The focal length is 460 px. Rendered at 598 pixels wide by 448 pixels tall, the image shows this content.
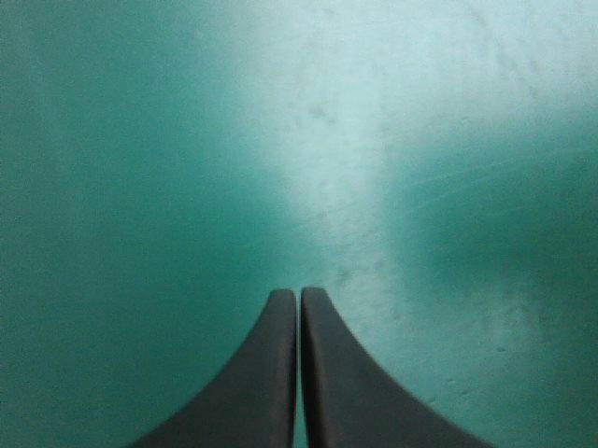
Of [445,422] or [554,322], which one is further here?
[554,322]

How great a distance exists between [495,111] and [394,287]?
3.79 inches

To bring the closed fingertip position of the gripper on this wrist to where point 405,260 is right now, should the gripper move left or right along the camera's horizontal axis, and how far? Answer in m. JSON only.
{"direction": "right", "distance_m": 0.051}

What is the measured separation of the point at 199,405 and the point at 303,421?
0.535 feet

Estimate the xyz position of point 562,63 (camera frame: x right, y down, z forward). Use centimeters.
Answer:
(12.7, -6.6, 22.2)

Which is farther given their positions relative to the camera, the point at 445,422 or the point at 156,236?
the point at 156,236

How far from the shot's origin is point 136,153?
213 millimetres

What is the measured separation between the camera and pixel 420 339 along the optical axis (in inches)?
8.74

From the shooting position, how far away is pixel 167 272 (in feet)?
0.700

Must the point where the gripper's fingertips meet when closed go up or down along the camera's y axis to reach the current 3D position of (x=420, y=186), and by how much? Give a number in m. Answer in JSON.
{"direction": "up", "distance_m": 0.038}

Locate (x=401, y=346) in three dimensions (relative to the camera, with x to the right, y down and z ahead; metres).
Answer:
(0.050, 0.070, 0.221)

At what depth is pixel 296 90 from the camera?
21.6cm

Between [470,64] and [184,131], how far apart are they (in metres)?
0.138

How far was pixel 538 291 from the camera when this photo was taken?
0.224 metres

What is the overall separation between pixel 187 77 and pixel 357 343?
0.163 metres

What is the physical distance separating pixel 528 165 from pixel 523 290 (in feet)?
0.197

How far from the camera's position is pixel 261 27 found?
8.46 inches

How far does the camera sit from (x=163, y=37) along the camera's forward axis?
8.39 inches

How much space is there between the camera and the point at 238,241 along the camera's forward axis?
8.47 inches

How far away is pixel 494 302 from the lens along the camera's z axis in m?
0.223

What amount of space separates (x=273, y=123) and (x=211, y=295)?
0.085m

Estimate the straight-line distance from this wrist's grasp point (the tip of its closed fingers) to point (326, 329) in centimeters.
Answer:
2.8

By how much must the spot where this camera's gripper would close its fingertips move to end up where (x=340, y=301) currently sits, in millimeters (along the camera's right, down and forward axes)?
(20, 16, 99)

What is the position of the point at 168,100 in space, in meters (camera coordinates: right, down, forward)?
(-0.058, -0.046, 0.213)
